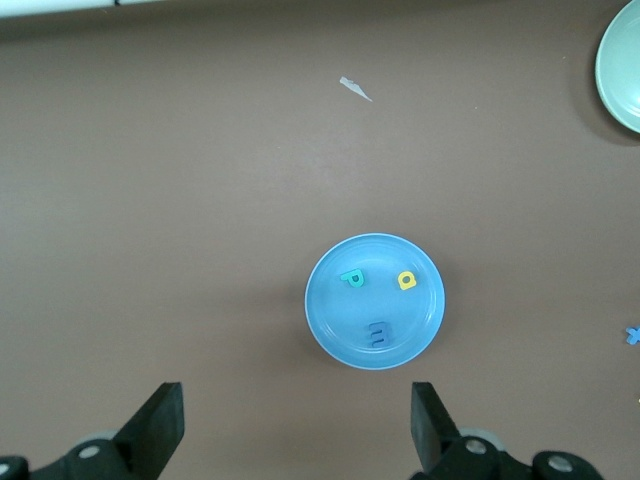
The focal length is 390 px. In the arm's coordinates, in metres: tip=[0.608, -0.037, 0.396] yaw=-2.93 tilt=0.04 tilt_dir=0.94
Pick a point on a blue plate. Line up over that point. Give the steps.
Blue plate: at (330, 330)
Spot straight below the gripper: (325, 256)
Offset right in the image: about 0.005 m
Offset up in the image: about -0.110 m
Image right, in the arm's axes = (cos(yaw), sin(yaw)) = (cos(-2.93), sin(-2.93)) = (-0.978, -0.210)
Image up, in the arm's axes = (-sin(yaw), cos(yaw)) = (0.210, -0.978)
Move = offset right * image right + offset up * image up = 0.005 * (-0.978, -0.210) + (-0.110) * (0.210, -0.978) = (-0.028, 0.107) m
Target = tip + move = (0.608, -0.037) + (-0.028, 0.107) = (0.580, 0.070) m
Length of the move = sqrt((-0.028)^2 + 0.107^2) = 0.111 m
Lined up already (within 0.02 m)? 0.111 >= 0.02, so no
